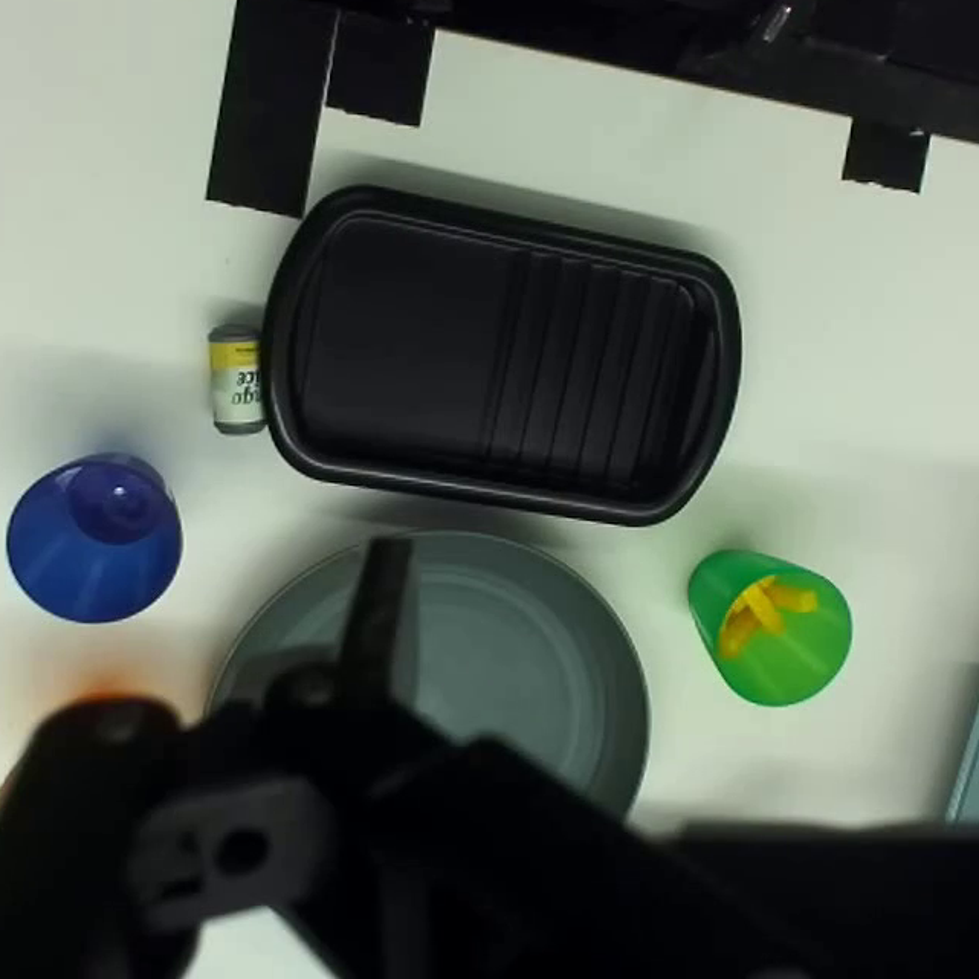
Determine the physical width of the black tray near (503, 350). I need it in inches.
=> 6.0 in
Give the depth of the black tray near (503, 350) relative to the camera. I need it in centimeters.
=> 62.0 cm
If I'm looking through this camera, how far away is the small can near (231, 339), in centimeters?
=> 57.7 cm
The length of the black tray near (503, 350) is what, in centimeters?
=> 25.8 cm
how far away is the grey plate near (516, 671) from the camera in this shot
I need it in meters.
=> 0.655 m
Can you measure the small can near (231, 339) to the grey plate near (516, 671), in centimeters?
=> 25.2 cm
